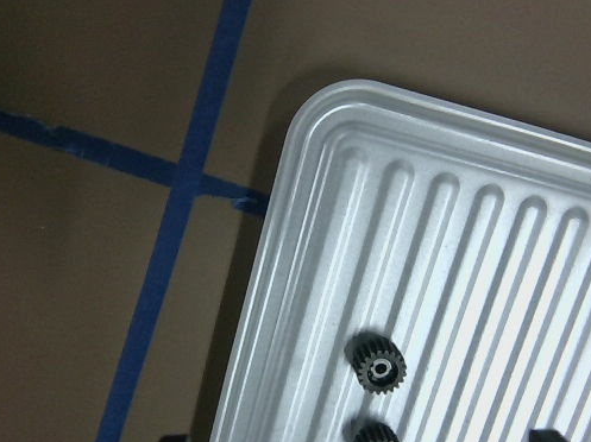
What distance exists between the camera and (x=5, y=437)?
0.239m

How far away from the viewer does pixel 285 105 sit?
22.0cm

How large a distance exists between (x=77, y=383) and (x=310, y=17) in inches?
7.01

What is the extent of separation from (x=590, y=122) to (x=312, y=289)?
0.445ft

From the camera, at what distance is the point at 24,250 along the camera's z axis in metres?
0.224

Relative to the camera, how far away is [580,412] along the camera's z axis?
9.95 inches

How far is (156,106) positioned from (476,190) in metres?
0.133

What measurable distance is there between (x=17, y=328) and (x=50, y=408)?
0.038 metres

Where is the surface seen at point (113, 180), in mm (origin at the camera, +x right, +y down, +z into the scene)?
(-71, -16, 221)

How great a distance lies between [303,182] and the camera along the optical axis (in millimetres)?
224

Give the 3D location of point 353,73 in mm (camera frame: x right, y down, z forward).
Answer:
(23, -58, 219)

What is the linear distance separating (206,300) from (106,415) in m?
0.068

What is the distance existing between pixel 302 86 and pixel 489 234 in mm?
100

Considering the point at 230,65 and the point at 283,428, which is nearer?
the point at 230,65

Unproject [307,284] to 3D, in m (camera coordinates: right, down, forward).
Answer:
(0.005, 0.027, 0.233)

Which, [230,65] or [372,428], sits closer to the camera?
[230,65]

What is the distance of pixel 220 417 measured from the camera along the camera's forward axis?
0.236 metres

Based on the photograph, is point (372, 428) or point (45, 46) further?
point (372, 428)

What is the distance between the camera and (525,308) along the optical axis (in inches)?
9.50

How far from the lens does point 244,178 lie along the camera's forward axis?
22.4 centimetres

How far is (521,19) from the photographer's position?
0.719 feet
